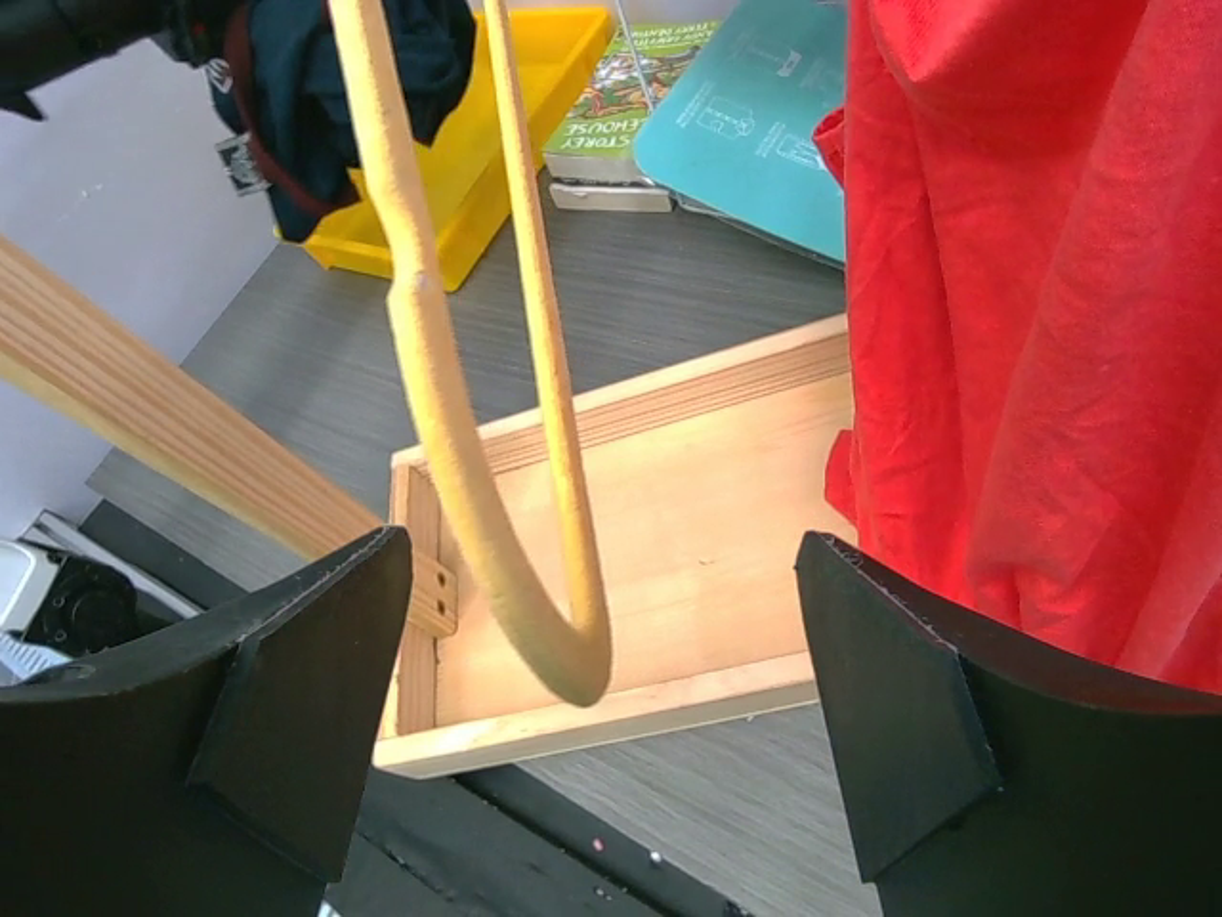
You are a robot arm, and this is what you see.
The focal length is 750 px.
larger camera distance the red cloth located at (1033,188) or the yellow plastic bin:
the yellow plastic bin
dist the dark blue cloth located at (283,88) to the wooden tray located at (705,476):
39.8cm
